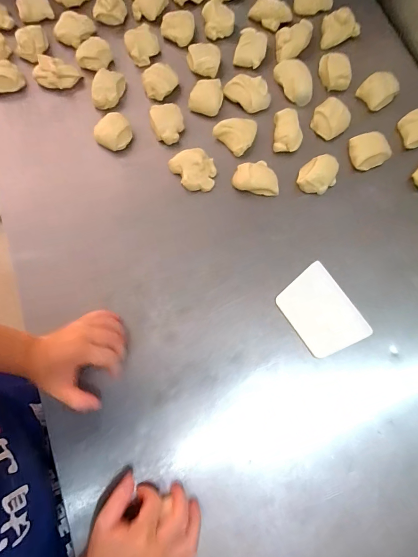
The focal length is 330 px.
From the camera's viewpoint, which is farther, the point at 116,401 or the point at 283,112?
the point at 283,112

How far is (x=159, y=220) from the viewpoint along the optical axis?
56.2 cm

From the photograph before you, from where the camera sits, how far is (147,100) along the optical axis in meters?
0.604

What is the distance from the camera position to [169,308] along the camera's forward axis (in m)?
0.505

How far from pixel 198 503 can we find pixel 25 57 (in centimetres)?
81.1

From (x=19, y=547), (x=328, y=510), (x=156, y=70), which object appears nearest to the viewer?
(x=19, y=547)

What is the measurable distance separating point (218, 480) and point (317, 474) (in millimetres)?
135

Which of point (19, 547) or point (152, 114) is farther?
point (152, 114)

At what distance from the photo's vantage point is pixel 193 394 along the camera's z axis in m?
0.471

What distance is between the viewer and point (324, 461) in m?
0.444

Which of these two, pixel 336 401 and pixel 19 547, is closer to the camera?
pixel 19 547

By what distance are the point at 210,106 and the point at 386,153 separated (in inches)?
12.03

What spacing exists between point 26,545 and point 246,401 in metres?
0.305

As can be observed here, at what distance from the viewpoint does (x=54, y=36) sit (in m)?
0.628

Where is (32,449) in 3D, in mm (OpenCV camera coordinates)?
(-246, 239, 457)

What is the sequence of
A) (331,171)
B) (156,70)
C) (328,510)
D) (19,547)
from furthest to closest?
(156,70) → (331,171) → (328,510) → (19,547)

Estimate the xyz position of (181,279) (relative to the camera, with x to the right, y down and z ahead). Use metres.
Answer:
(-0.043, 0.001, 0.523)

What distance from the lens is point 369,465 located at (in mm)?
447

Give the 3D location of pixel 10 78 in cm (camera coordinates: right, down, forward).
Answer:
(-35.9, -36.2, 59.9)

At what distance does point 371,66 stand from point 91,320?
0.688 metres

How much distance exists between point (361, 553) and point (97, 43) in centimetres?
90.3

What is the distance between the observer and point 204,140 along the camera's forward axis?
582 mm

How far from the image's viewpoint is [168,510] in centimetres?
40.4
